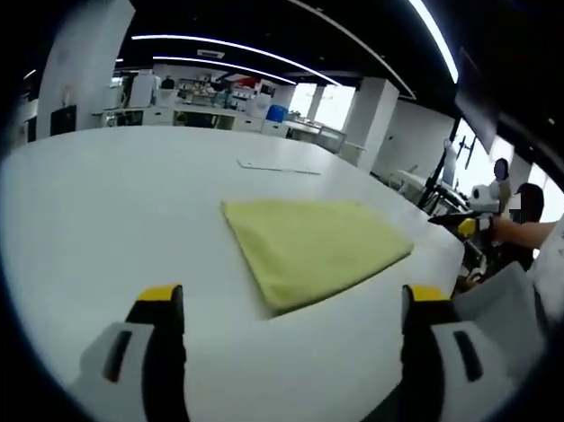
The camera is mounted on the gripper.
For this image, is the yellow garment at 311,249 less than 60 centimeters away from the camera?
yes
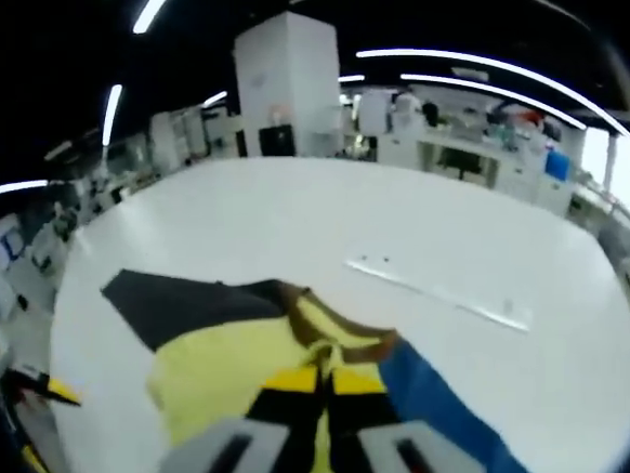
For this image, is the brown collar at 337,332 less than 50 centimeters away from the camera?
yes
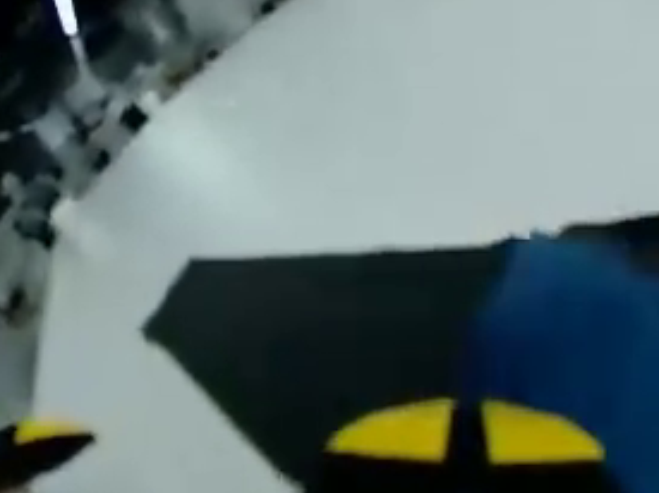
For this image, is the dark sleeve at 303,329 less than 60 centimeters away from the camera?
yes
